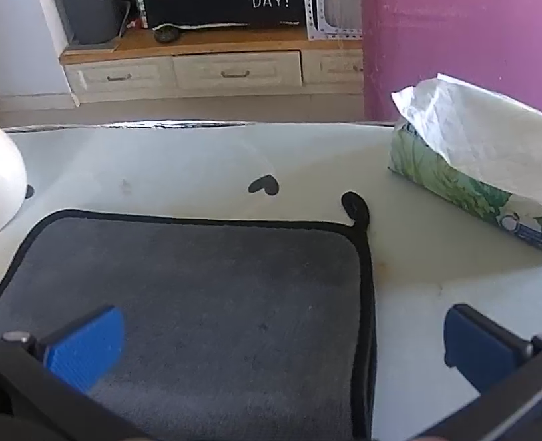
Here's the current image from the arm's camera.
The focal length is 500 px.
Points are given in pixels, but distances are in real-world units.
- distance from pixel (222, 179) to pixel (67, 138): 8.3 inches.
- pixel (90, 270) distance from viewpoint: 15.0 inches.
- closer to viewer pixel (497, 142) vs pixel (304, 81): Pixel (497, 142).
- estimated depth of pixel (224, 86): 71.7 inches.
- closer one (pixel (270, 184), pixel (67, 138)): Pixel (270, 184).
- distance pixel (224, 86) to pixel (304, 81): 12.1 inches.
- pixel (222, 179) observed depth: 17.9 inches.
